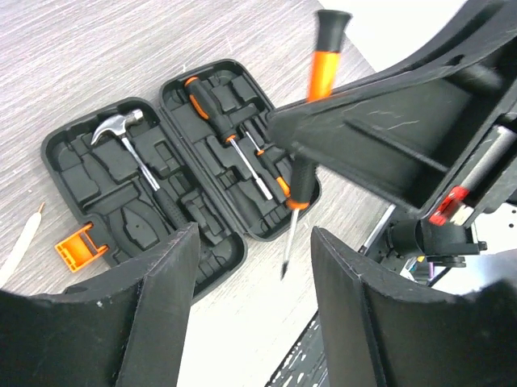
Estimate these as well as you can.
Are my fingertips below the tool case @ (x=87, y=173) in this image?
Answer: Yes.
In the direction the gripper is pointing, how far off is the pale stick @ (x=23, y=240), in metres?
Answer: 0.096 m.
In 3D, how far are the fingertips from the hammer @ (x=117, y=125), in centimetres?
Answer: 30.8 cm.
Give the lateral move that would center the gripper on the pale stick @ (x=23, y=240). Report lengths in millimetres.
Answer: 255 mm left.
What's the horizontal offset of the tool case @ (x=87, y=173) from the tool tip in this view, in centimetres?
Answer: 19.7 cm left.
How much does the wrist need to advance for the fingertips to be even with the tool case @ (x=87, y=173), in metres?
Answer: 0.169 m.
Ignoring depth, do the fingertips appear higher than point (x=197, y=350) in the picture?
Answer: Yes.
